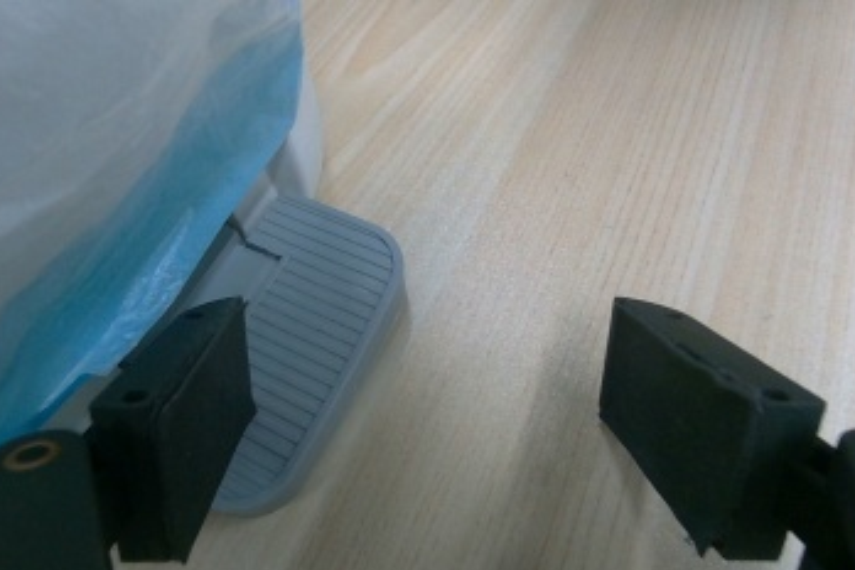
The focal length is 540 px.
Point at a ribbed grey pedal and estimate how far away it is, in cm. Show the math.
Pixel: (325, 300)
Endpoints: (297, 489), (333, 208)
Size in the image = √((333 - 297)² + (489 - 208)²) = 283 px
Actual size ≈ 6.3 cm
Depth = focal length × actual size / size in the image = 540 × 6.3 / 283 = 12.0 cm
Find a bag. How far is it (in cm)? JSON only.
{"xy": [79, 121], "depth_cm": 5.9}
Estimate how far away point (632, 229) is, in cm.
13.0
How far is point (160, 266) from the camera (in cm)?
9.8
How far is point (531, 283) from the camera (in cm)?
12.7
